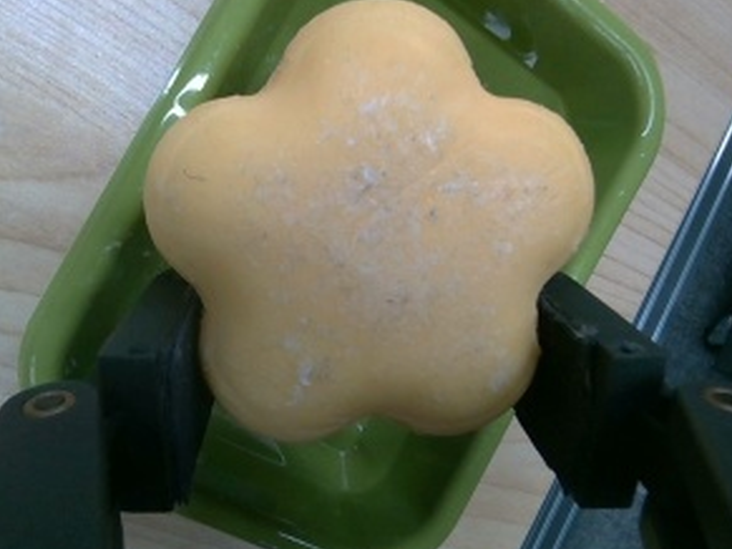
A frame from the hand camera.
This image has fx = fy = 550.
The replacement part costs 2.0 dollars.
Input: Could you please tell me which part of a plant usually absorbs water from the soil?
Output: The roots
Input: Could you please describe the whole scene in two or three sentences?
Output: A pale orange, flower-shaped object with whitish marks on its surface sits between two dark gripper jaws, above a glossy green dish. The dish rests on a light wood-grain surface. Part of a dark, blue-grey tray is visible at the right edge.
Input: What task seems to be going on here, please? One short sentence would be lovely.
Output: The gripper seems to be picking up a flower-shaped object from a green dish or placing it there.
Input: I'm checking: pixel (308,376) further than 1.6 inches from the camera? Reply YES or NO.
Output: YES
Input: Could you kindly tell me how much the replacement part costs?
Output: 2.0 dollars
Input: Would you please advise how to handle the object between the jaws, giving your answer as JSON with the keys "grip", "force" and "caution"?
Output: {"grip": "hold it from opposite sides with both jaws", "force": "gentle but secure", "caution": "it may be slippery, so move it slowly and keep it level"}
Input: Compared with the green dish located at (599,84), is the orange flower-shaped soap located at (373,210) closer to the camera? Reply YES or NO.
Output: YES
